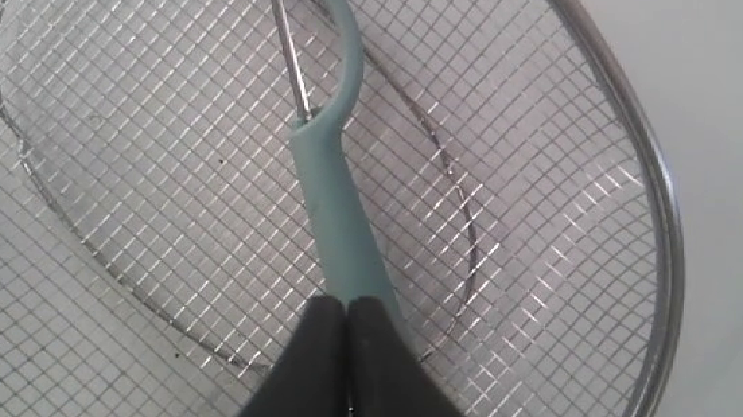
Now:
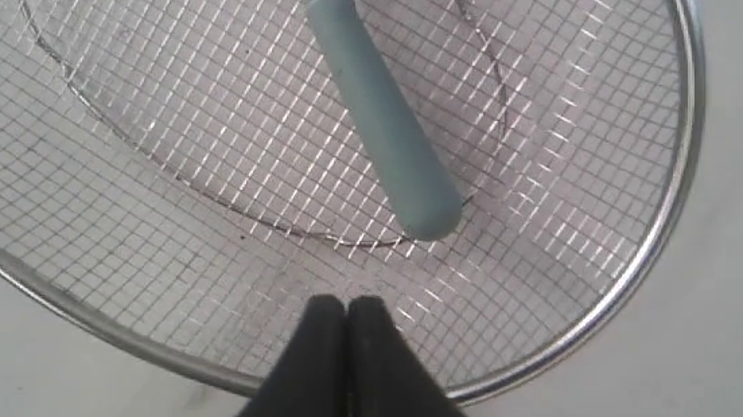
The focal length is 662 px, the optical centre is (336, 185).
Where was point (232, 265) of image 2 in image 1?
[160, 390]
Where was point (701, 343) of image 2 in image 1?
out of view
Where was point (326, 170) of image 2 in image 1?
[281, 299]
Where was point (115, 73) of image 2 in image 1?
[75, 158]
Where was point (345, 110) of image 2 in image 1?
[311, 240]
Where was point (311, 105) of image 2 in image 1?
[277, 228]
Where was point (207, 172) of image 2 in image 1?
[154, 281]
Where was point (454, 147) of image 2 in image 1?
[417, 299]
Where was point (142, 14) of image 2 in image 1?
[118, 103]
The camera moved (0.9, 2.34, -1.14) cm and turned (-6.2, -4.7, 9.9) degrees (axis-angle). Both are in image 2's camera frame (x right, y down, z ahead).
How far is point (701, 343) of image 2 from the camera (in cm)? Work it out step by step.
Match in image 1: out of view, so can't triangulate
Depth: about 25.4 cm
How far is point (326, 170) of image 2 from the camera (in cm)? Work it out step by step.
Match in image 1: (281, 299)
Lens distortion: small
Corrected for the turn = (281, 299) rotated by (6.2, 4.7, -9.9) degrees = (350, 229)
Parallax in y = 229 - 170 = 59 px
Pixels from centre = 229 - 185 = 44 px
Depth = (focal length * move down - pixels from centre * move ahead) / parallax = (662 * 2.34 - 44 * (-1.14)) / 59 = (1549.08 - (-50.16)) / 59 = 1599.24 / 59 = 27.1 cm
